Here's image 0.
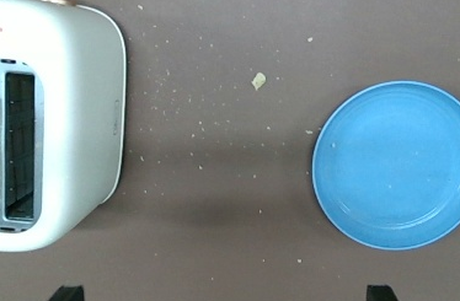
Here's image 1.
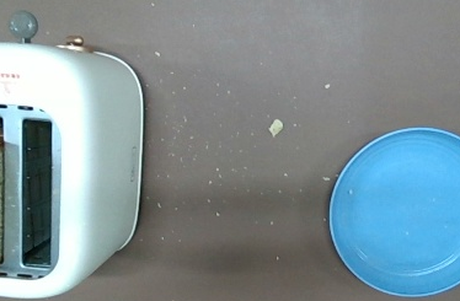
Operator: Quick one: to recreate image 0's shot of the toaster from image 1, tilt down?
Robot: yes
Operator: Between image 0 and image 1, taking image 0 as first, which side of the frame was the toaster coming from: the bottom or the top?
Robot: the top
